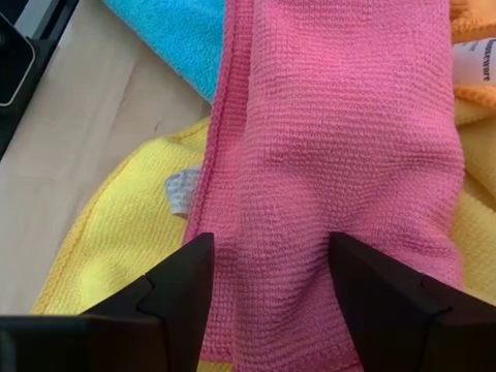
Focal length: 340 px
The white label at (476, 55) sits 10 centimetres from the gripper's fingertips.
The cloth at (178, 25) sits 12 centimetres from the gripper's fingertips.
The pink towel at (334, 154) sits 3 centimetres from the gripper's fingertips.
